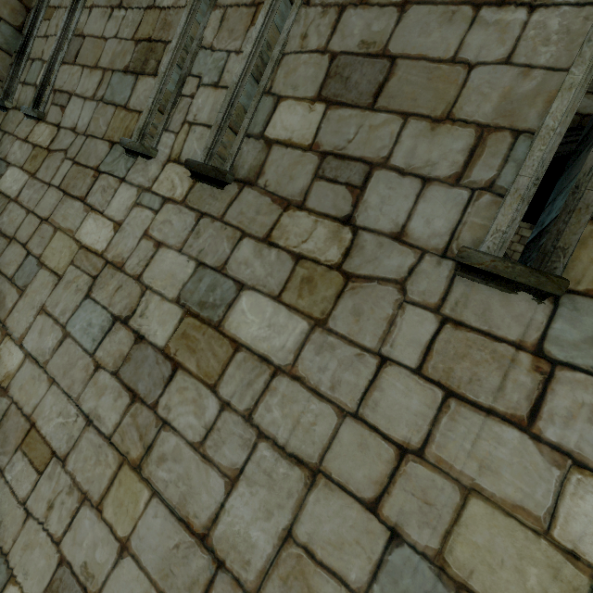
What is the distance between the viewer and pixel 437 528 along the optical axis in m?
1.36

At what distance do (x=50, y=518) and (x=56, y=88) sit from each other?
4608mm

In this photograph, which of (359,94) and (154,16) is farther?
(154,16)

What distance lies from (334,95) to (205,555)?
9.81 ft

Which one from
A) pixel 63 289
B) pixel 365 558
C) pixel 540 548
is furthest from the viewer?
pixel 63 289

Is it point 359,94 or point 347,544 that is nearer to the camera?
point 347,544

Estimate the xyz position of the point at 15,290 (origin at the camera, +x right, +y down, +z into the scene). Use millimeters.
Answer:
(-2758, -59, 2908)

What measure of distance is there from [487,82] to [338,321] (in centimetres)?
161

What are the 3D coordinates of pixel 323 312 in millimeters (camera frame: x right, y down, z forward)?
(168, 100, 1827)

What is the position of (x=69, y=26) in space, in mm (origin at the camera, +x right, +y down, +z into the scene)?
(-2904, -3462, 3801)

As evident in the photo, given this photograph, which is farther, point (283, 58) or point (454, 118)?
point (283, 58)

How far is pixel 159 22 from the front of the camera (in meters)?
3.00

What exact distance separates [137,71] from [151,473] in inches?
146

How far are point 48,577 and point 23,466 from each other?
0.78 metres

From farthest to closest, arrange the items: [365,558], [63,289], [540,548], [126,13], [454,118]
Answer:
[126,13], [63,289], [454,118], [365,558], [540,548]

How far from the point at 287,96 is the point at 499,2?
1372mm

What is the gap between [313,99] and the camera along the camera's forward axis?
85.3 inches

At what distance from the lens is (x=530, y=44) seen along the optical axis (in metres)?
1.63

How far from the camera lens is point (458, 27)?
5.91 feet

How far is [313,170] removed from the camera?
2082mm

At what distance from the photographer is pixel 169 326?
2.18 metres

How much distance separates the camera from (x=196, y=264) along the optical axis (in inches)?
89.4

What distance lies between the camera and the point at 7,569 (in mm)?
2045
